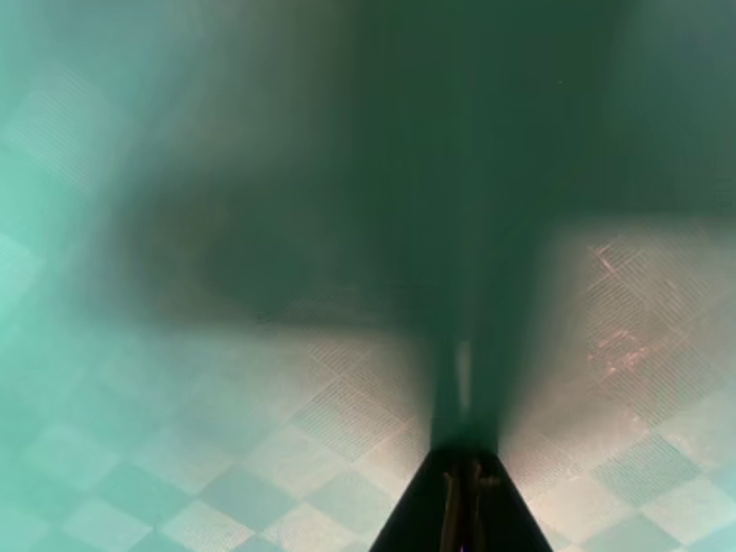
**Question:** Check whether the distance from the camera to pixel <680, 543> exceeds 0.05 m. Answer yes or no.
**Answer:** yes

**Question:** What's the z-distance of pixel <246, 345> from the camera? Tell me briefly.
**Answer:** It's about 0.092 m away.

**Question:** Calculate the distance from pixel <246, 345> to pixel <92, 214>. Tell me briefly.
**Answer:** Best guess: 0.026 m.

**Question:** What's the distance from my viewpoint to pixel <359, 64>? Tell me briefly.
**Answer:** I'd estimate 0.068 m.

